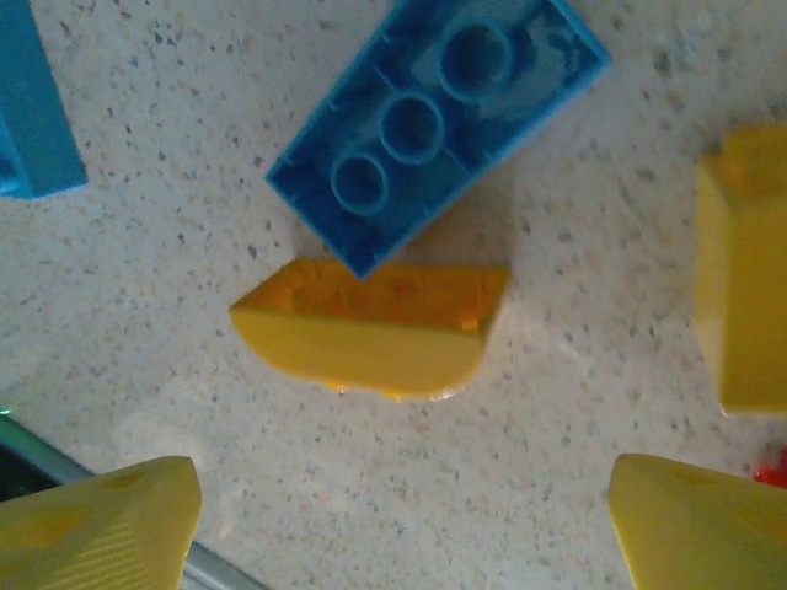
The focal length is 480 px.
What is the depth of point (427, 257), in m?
0.126
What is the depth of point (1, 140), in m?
0.137
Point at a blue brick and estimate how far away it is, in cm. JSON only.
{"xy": [455, 82], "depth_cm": 8.4}
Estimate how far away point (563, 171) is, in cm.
10.4
